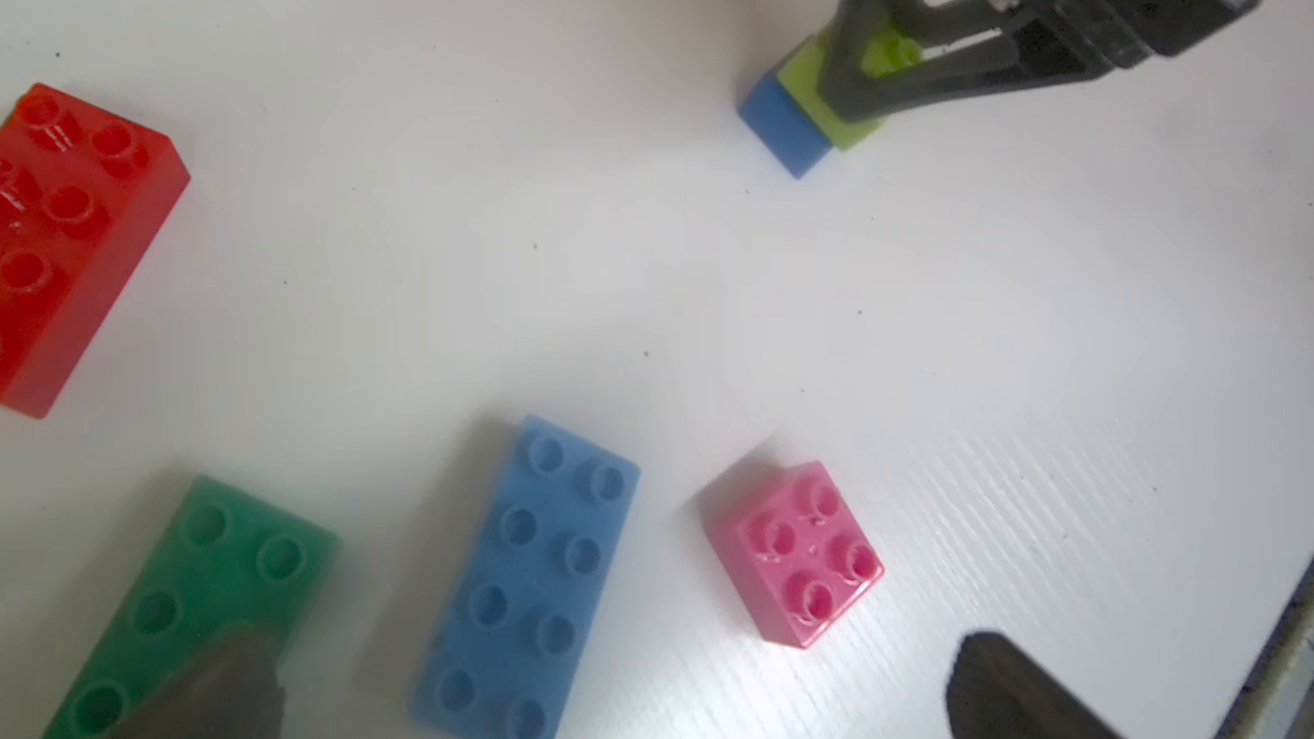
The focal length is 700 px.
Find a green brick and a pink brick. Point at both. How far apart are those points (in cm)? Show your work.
Green brick: pixel (235, 568), depth ~ 13.9 cm
Pink brick: pixel (794, 550), depth ~ 17.3 cm
Difference in the image plane ~ 12.1 cm
Depth difference = 17.3 - 13.9 = 3.4 cm
Straight-line distance = sqrt(difference in the image plane**2 + depth difference**2) = sqrt(12.1**2 + 3.4**2) = 12.6 cm
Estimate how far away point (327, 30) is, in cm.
20.5
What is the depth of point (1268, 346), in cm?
27.8
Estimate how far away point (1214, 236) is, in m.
0.290
